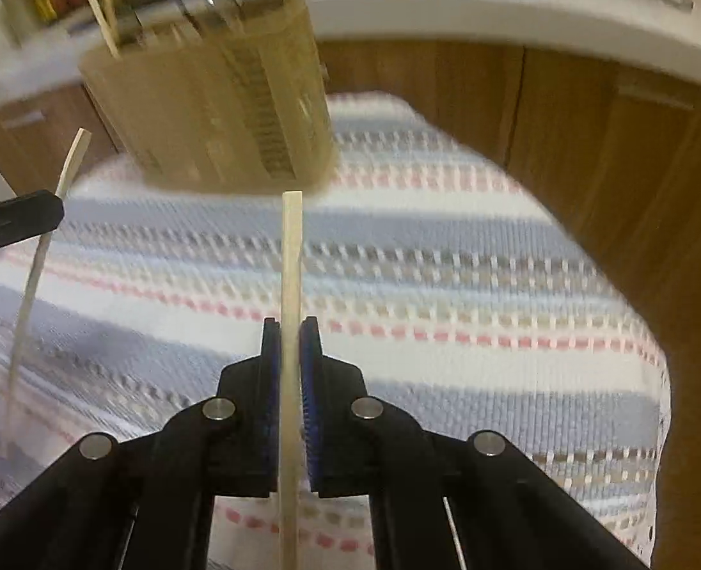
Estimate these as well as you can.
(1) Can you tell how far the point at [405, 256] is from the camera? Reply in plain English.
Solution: The distance between the lens and the point at [405, 256] is 10.3 in.
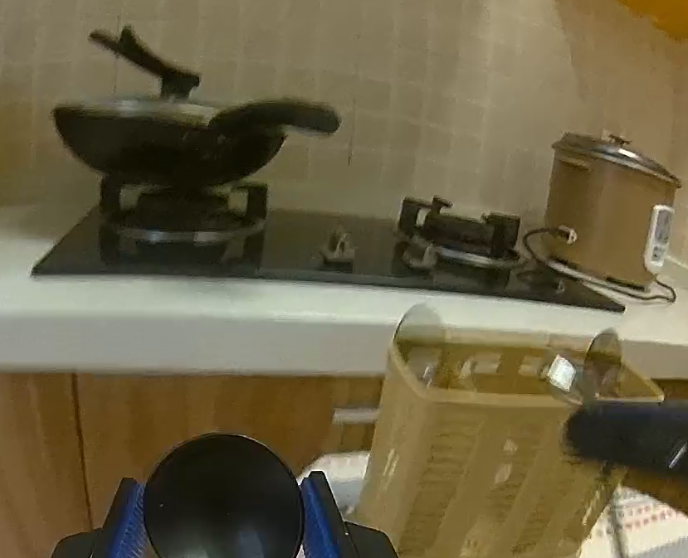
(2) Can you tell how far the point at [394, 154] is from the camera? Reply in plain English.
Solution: The distance between the lens and the point at [394, 154] is 39.8 in.
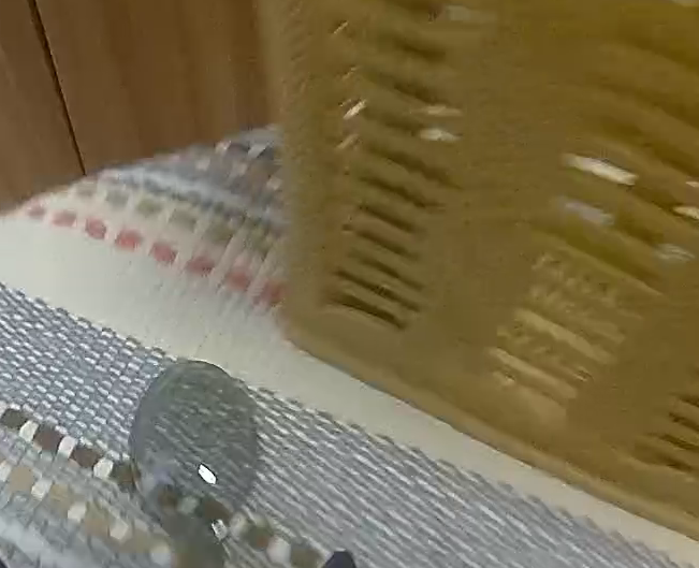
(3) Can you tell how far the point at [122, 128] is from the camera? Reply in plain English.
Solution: The distance between the lens and the point at [122, 128] is 15.8 in.
